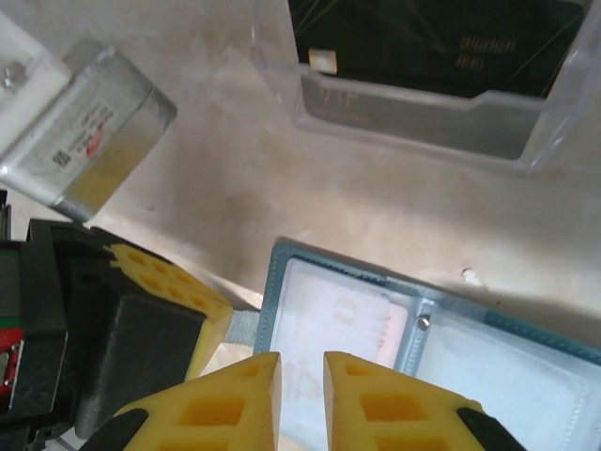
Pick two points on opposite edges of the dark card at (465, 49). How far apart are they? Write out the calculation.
Physical size: about 8.5 cm
Edge pixels: (297, 49), (568, 49)
Apparent size = 568 - 297 = 271 px
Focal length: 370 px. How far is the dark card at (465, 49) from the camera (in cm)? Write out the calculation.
Distance from the camera = focal length * physical size / apparent size = 370 * 8.5 / 271 = 11.6 cm
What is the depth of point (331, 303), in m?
0.172
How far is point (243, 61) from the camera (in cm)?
18.3
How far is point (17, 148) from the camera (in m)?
0.085
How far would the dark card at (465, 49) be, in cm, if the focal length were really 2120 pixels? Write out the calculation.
Distance from the camera = focal length * physical size / apparent size = 2120 * 8.5 / 271 = 66.5 cm
